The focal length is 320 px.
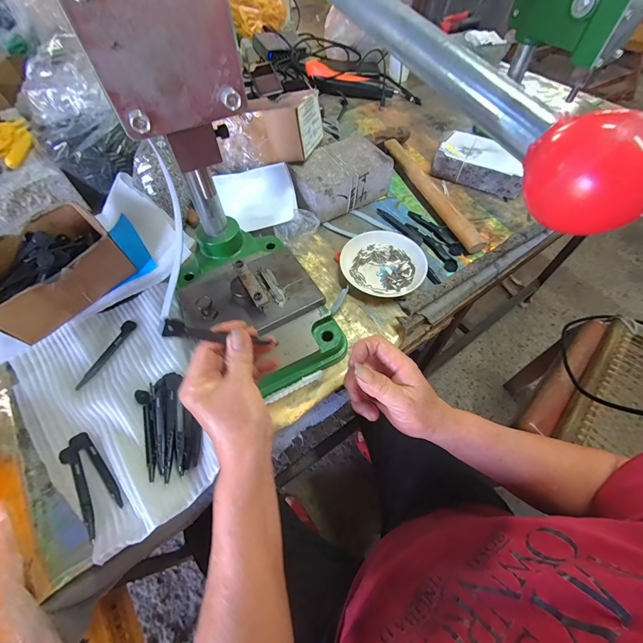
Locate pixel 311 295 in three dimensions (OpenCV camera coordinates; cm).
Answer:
(-1.2, -3.1, 37.5)

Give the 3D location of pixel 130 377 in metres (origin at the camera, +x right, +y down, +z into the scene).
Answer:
(-0.222, 0.064, 0.367)

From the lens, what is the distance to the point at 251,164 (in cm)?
48.9

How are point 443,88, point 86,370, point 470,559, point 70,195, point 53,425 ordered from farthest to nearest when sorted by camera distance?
point 443,88 > point 70,195 > point 86,370 > point 53,425 > point 470,559

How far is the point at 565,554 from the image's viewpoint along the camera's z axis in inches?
8.46

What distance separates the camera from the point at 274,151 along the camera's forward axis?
18.91 inches

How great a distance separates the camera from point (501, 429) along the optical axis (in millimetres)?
304

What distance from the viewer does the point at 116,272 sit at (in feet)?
1.366

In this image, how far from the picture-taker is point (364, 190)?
50.6cm

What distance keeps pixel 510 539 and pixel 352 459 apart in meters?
0.590

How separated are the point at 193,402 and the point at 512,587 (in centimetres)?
25.6

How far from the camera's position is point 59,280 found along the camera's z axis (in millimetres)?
368

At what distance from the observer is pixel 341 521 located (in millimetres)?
739

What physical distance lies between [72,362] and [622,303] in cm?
143.0

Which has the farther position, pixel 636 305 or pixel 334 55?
pixel 636 305

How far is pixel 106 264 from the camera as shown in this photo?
400 millimetres

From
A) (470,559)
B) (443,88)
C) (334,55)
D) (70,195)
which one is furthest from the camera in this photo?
(334,55)

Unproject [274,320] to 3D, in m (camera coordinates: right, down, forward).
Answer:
(-0.052, -0.001, 0.355)

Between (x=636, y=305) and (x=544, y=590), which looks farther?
(x=636, y=305)

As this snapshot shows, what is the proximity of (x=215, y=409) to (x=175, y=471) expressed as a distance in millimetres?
124

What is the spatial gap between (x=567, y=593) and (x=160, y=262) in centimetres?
51.1

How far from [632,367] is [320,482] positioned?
2.177 feet

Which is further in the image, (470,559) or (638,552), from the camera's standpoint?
(470,559)
